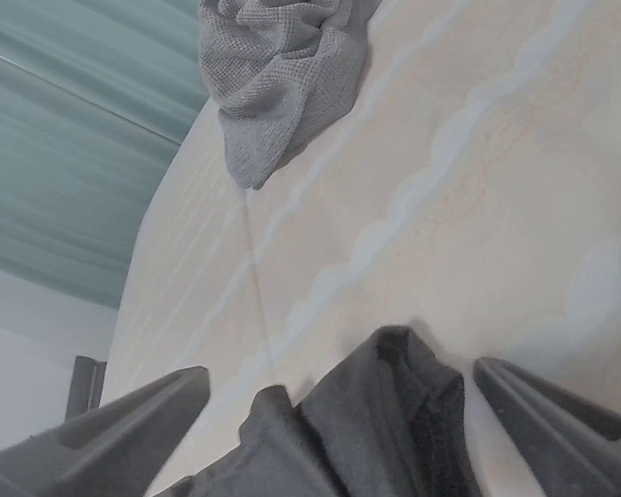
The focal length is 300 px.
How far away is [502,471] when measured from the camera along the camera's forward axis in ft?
0.215

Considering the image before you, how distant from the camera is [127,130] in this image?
1335mm

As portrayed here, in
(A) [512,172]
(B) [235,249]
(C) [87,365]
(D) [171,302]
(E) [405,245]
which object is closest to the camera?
(A) [512,172]

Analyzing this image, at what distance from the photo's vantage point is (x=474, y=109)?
0.354 ft

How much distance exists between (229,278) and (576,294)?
231mm

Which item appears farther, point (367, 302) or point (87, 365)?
point (87, 365)

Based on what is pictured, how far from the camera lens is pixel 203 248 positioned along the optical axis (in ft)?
1.099

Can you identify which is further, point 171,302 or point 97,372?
point 97,372

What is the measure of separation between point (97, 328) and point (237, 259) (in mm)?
2615

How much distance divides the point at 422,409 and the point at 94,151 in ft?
5.989

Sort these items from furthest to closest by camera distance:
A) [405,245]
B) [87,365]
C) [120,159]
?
[87,365] > [120,159] > [405,245]

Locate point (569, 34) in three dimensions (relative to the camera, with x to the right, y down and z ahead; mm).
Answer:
(101, -82, 76)

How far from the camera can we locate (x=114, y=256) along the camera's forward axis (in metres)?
1.937

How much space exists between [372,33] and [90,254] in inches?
91.44

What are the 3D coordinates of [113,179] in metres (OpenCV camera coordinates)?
(-1.112, -0.364, 1.520)

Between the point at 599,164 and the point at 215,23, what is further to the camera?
the point at 215,23

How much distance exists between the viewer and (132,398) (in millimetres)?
71

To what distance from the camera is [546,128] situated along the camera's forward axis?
0.081 m

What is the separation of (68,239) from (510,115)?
93.23 inches

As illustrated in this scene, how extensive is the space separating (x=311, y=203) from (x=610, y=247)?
151 mm

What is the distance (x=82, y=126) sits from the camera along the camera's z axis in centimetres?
125.4

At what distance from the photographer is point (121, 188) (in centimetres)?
157.0

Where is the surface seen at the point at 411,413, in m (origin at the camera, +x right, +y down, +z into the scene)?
(0.032, 0.054, 0.089)
